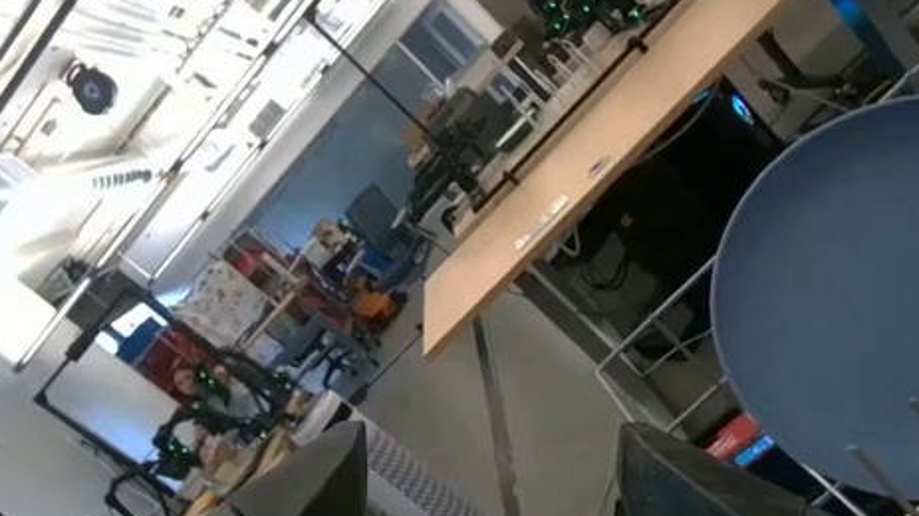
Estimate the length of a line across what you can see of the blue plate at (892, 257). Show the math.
Real size ≈ 17.9 cm
Opposite edges: (889, 104), (889, 473)
Apparent size = 473 − 104 = 369 px
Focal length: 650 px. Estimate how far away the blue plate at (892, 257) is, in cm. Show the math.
Depth = focal length × real size / apparent size = 650 × 17.9 / 369 = 31.5 cm
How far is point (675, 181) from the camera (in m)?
2.180
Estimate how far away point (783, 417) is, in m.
0.314
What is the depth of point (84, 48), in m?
3.696
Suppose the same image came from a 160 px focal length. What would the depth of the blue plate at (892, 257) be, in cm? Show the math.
Depth = focal length × real size / apparent size = 160 × 17.9 / 369 = 7.8 cm
